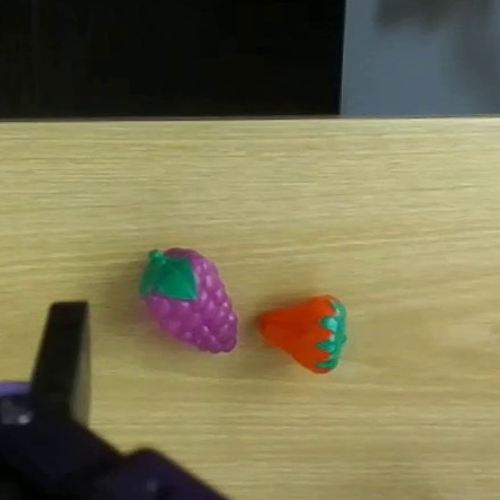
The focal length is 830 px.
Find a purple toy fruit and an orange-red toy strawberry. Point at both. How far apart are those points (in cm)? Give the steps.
Purple toy fruit: at (198, 310), depth ≈ 46.4 cm
Orange-red toy strawberry: at (297, 332), depth ≈ 48.4 cm
Gap across the image ≈ 6.1 cm
Depth gap = 48.4 - 46.4 = 2.0 cm
Straight-line distance = √(gap across the image² + depth gap²) = √(6.1² + 2.0²) = 6.4 cm
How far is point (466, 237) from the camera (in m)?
0.513
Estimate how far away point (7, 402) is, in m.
0.116
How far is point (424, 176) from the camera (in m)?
0.502
